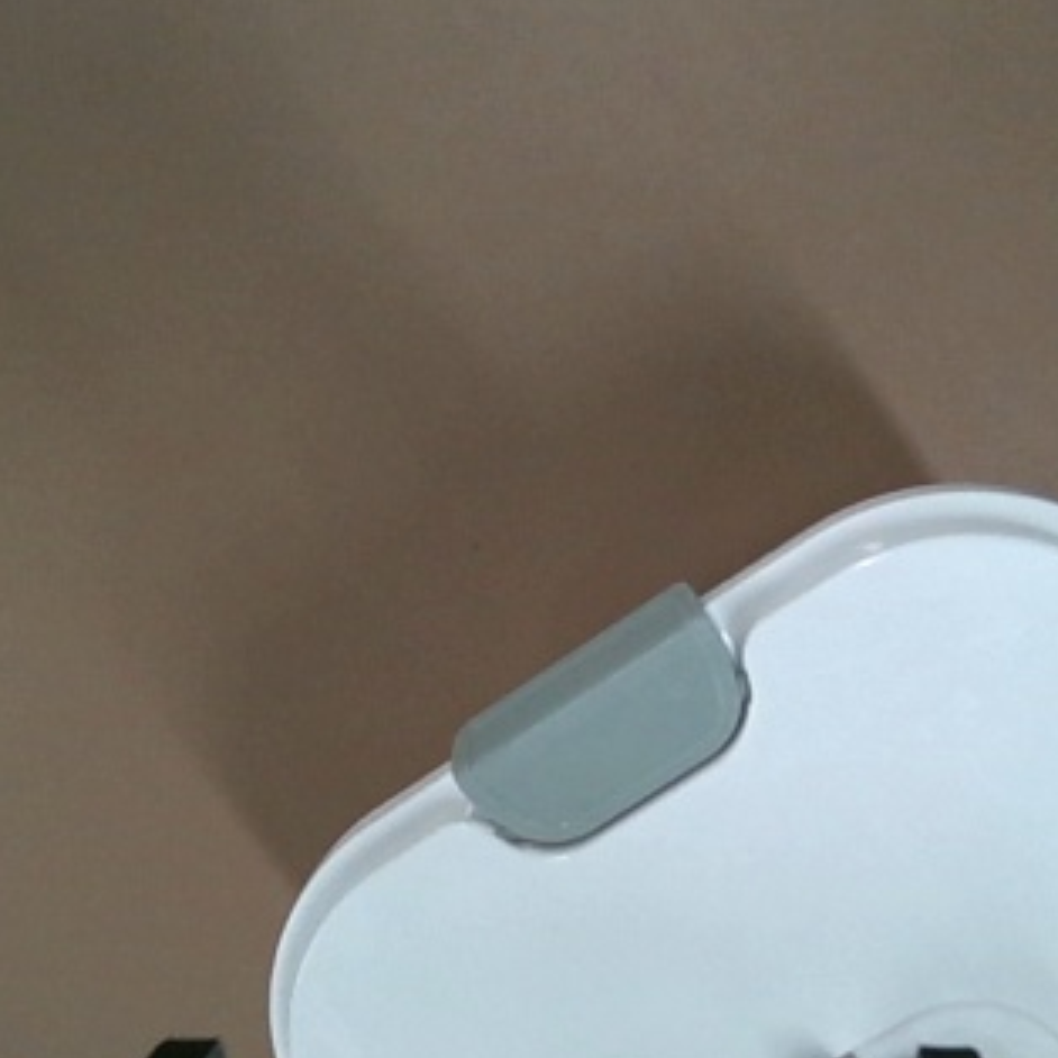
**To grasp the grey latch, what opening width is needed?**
0.034 m

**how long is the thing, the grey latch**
Roughly 0.065 m at its longest.

